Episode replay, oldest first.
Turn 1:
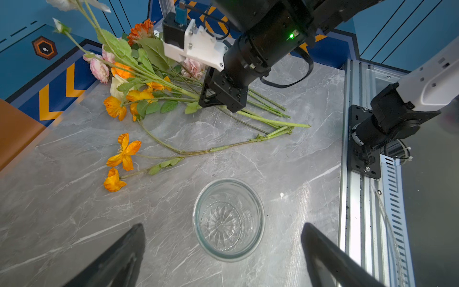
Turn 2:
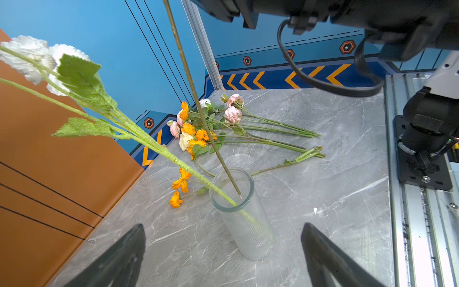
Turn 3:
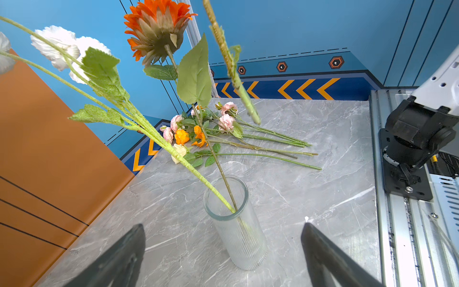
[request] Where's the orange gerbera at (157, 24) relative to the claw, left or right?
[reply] From the hand's current position, the orange gerbera at (157, 24) is to the left.
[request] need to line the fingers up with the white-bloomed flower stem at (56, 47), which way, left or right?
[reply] Relative to my fingers, the white-bloomed flower stem at (56, 47) is on my left.
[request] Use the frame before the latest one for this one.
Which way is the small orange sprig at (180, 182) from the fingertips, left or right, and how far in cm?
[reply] The lateral move that lines the hand up with the small orange sprig at (180, 182) is 12 centimeters to the left.
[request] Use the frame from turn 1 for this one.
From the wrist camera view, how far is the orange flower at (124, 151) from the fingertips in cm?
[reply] Measured from the fingertips, the orange flower at (124, 151) is 30 centimeters away.
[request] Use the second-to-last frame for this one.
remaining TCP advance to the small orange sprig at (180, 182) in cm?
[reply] Depth-wise, along the approach, the small orange sprig at (180, 182) lies in front of the fingers by 31 centimeters.
